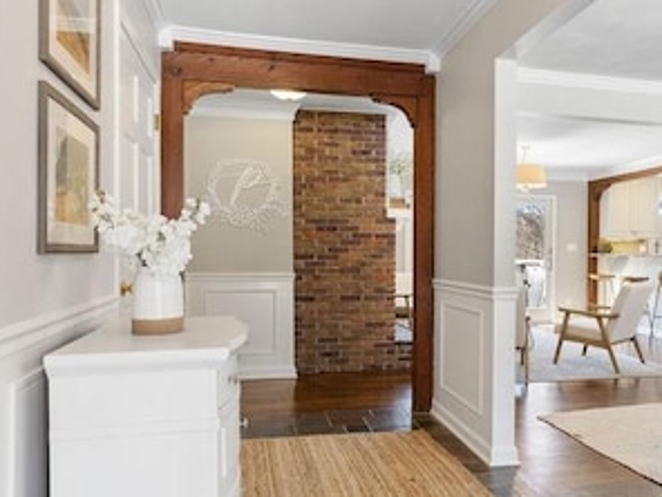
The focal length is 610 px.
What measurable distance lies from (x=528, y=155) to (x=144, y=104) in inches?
224

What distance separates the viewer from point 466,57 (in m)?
3.59

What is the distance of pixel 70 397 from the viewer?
5.27ft

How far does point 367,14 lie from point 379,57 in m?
0.57

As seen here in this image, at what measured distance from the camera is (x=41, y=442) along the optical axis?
179 centimetres

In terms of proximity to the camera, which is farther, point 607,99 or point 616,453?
point 607,99

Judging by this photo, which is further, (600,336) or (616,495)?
(600,336)

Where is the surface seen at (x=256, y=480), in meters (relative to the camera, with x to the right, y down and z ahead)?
(-0.34, 1.11, 2.91)

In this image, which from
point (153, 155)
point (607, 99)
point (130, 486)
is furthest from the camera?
point (607, 99)

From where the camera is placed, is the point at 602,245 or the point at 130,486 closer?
the point at 130,486

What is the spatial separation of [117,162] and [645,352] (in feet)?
20.0

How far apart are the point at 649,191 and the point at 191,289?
7378mm

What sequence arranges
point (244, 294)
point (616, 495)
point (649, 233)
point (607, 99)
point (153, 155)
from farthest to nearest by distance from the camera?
point (649, 233) > point (244, 294) > point (607, 99) > point (153, 155) > point (616, 495)

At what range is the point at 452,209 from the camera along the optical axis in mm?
3767

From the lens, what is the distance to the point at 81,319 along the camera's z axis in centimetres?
213

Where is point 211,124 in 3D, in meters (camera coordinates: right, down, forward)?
(-1.02, -1.08, 5.62)

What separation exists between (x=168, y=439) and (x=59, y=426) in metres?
0.27

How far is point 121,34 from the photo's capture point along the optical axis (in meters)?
2.80

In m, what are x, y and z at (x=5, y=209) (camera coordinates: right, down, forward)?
(-0.74, -0.09, 1.52)

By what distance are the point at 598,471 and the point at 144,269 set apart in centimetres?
238

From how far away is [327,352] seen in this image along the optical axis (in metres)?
5.73

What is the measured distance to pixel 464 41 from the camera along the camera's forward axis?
3.64 m

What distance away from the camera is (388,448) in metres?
3.34
